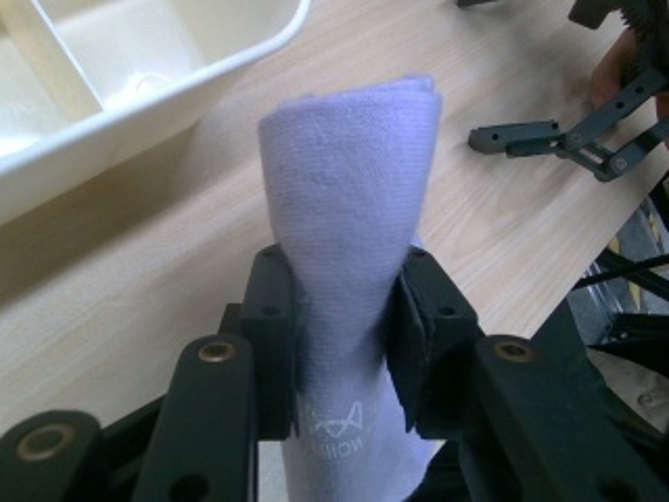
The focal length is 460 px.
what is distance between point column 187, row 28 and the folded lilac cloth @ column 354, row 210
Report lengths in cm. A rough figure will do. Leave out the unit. 13
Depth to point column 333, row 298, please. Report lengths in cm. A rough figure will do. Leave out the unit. 9
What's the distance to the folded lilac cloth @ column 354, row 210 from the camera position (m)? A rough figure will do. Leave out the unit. 0.08
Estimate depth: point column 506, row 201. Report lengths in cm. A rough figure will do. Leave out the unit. 26
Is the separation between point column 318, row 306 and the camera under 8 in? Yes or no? yes
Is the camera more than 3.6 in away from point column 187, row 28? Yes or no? yes
